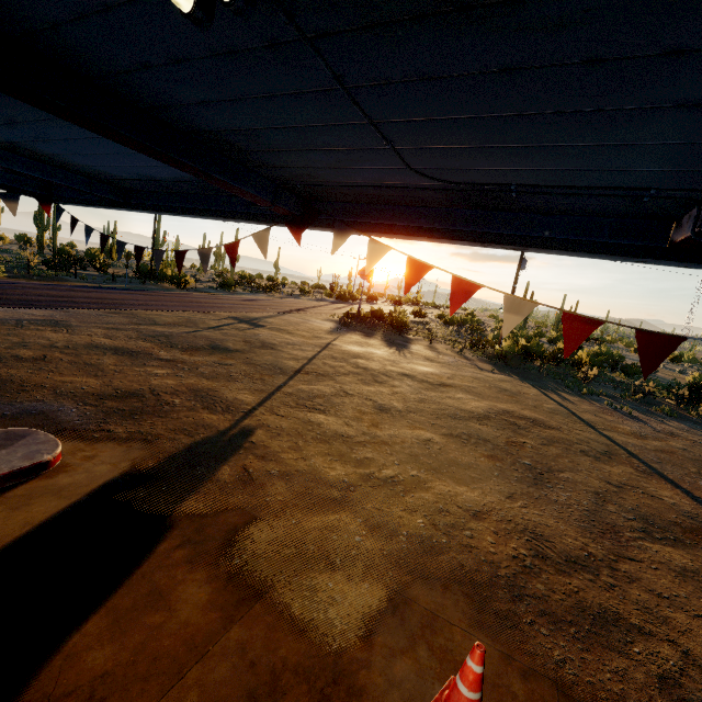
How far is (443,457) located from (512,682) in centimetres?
477

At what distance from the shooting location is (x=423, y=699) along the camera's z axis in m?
3.08

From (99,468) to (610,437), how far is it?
14.2 metres

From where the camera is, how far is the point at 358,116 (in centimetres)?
195

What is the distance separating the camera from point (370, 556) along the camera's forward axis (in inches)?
184

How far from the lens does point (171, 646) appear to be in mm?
3170

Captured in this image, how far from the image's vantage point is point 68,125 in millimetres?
3000

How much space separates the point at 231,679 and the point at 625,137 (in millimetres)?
4719

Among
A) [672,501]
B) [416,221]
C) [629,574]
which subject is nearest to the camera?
[416,221]

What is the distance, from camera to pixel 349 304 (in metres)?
53.6

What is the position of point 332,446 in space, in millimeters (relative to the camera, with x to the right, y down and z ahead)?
(-392, 2080, 7605)

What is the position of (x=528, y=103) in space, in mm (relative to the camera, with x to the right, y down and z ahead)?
(785, -1096, 1556)

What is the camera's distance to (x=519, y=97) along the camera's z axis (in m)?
1.52

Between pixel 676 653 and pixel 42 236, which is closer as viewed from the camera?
pixel 676 653

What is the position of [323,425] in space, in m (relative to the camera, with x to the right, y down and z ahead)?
(-0.68, 1.81, 8.57)

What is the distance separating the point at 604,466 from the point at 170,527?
1011 cm

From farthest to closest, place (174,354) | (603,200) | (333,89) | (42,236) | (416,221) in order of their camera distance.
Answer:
(42,236)
(174,354)
(416,221)
(603,200)
(333,89)

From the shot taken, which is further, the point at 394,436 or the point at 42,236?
the point at 42,236

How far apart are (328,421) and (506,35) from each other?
27.0 feet

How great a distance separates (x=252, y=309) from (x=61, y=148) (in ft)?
71.2

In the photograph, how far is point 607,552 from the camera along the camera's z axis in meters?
5.64

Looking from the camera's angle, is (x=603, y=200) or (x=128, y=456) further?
(x=128, y=456)

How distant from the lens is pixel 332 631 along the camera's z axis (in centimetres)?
363
